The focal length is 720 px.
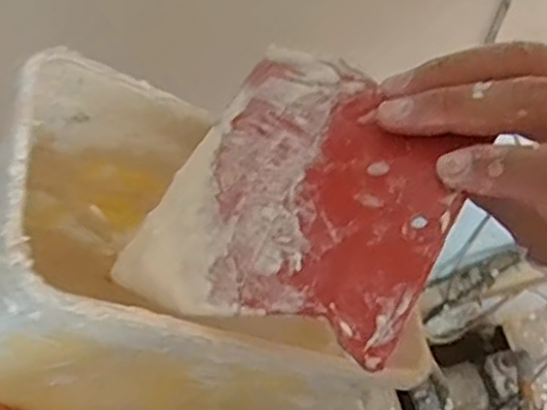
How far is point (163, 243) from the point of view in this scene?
0.867 ft

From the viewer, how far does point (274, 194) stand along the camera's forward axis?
0.266 metres

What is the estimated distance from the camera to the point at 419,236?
0.241 meters

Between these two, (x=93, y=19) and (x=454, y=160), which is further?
(x=93, y=19)

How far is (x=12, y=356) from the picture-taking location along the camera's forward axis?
0.842ft

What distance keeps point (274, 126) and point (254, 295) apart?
0.074m

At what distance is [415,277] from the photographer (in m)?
0.236

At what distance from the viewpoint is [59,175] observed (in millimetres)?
321

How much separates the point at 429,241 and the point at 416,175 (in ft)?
0.090

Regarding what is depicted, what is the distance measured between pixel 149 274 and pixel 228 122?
0.074 m

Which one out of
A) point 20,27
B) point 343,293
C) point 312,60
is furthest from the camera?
point 20,27

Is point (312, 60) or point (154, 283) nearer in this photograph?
point (154, 283)

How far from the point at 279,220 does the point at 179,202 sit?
0.136 feet

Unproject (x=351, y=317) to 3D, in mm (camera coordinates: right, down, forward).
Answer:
(25, 36, 232)

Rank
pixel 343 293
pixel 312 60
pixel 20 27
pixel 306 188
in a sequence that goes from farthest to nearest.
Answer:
1. pixel 20 27
2. pixel 312 60
3. pixel 306 188
4. pixel 343 293

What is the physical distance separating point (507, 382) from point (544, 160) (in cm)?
137.0

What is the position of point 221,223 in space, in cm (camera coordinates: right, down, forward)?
(-1.9, 0.7, 26.5)

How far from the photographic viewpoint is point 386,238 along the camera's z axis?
24.4 centimetres

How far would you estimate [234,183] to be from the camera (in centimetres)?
27.4

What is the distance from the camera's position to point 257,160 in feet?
0.913

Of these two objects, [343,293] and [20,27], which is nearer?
[343,293]

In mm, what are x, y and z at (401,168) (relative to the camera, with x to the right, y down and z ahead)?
(46, -13, 258)

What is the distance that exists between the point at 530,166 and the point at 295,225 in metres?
0.081
